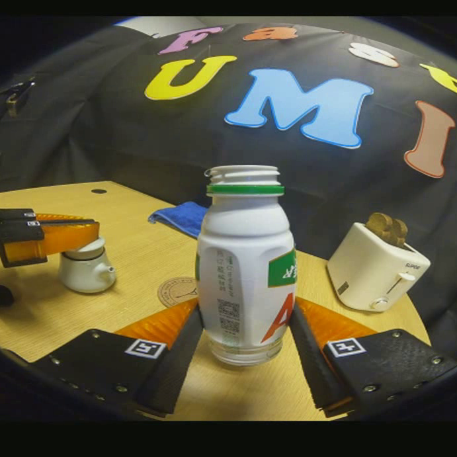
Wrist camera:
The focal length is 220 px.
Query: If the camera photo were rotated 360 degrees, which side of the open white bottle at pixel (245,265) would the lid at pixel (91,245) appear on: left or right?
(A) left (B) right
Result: (A) left
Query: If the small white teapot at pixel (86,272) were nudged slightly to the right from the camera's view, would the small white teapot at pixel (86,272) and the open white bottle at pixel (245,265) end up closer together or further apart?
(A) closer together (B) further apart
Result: (A) closer together
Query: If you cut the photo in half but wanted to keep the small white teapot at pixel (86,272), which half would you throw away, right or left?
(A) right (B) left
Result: (A) right
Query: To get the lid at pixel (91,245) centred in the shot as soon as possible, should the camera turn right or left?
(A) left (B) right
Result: (A) left
